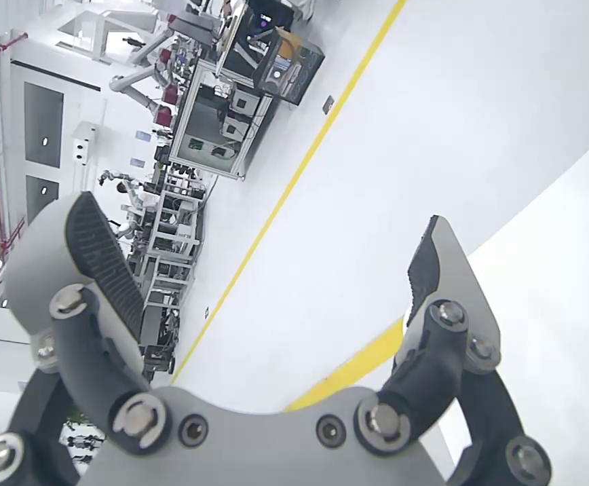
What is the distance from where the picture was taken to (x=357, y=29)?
2.080 meters

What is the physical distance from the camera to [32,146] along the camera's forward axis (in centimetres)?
741.6

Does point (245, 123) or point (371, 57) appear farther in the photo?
point (245, 123)

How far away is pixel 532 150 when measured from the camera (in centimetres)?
102.1

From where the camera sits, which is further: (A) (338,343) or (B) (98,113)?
(B) (98,113)

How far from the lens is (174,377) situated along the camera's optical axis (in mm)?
4822

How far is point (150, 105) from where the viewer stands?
11.253ft

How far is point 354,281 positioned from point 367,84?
45.30 inches

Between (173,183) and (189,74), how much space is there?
3096mm

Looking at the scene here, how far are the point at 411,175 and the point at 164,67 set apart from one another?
9.914ft

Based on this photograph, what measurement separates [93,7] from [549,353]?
34.045 feet

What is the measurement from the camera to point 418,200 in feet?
4.586

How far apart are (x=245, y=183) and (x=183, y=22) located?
171.7 centimetres

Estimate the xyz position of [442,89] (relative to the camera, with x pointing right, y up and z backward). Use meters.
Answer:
(0.642, 0.656, -1.367)

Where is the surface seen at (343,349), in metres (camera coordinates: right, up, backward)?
(0.235, -0.509, -1.654)

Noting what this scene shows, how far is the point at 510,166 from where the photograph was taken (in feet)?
3.535

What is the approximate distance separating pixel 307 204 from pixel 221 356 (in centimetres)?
179.2

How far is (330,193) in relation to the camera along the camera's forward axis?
6.635 ft

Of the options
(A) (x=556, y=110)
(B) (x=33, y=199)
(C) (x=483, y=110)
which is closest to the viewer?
(A) (x=556, y=110)

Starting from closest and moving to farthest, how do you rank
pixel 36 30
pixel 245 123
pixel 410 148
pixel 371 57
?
pixel 410 148 < pixel 371 57 < pixel 245 123 < pixel 36 30

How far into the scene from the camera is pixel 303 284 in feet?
6.891

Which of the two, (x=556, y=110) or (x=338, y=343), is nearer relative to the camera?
(x=556, y=110)

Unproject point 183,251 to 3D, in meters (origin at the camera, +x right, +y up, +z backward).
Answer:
(-1.803, -0.145, -5.216)
